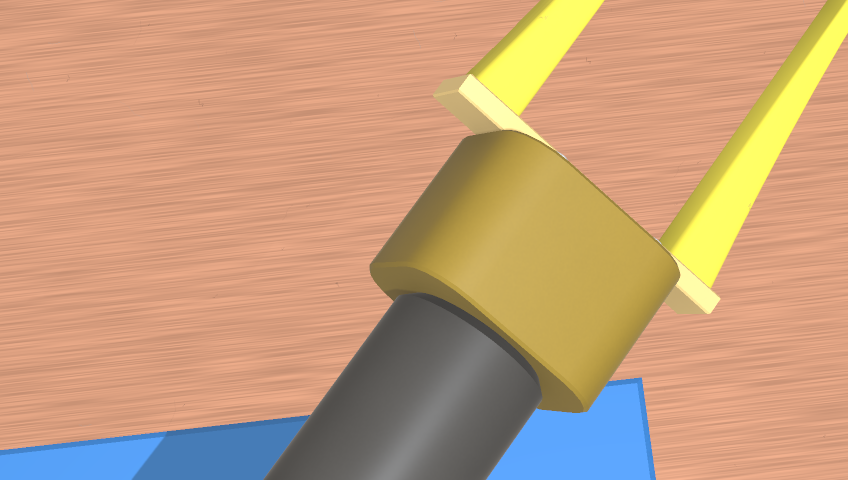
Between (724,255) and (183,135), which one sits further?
(183,135)

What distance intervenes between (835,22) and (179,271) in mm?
1032

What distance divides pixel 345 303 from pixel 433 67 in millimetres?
184

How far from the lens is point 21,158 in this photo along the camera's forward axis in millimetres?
1637

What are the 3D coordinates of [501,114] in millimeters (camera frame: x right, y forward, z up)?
(20, 587, 32)

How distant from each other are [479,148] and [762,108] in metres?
0.087

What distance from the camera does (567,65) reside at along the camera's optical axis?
1.652 m

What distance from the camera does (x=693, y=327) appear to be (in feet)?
5.273

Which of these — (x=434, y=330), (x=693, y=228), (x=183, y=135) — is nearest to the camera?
(x=434, y=330)

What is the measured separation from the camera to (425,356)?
1.863 feet

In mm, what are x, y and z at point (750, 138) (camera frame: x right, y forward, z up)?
(88, 618, 27)

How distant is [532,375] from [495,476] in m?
0.155

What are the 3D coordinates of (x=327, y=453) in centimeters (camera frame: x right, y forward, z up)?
(-2.4, 56.2, -5.2)

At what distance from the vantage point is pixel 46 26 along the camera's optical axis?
166.0cm

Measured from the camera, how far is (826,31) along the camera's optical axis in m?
0.628

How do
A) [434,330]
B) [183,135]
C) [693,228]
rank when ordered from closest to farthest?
[434,330]
[693,228]
[183,135]

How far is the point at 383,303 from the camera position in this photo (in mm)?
1612

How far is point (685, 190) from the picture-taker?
1.630 metres

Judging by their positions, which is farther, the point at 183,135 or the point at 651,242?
the point at 183,135

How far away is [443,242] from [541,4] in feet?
0.248

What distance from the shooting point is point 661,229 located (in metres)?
1.624

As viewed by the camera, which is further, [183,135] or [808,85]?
[183,135]

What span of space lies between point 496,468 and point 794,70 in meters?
0.174
